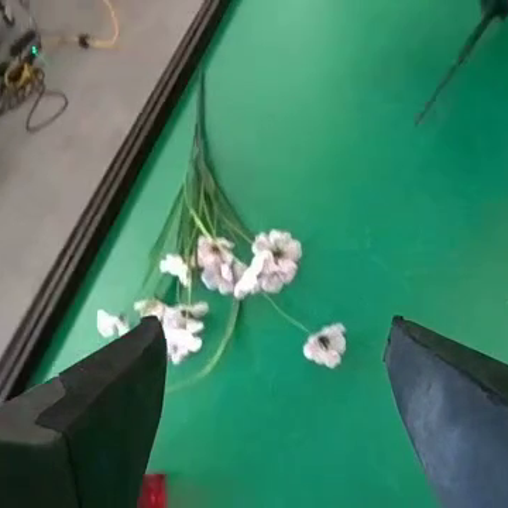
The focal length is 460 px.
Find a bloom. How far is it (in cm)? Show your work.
Location: (325, 345)
Endpoints: (317, 363), (335, 323)
Span in the image = √((335 − 317)² + (363 − 323)²) = 44 px
Real span ≈ 3.0 cm
Depth = focal length × real span / span in the image = 460 × 3.0 / 44 = 31.4 cm
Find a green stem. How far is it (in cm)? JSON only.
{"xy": [294, 322], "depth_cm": 33.8}
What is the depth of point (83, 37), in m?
2.409
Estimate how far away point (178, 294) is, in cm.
38.3
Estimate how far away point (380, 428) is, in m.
0.284
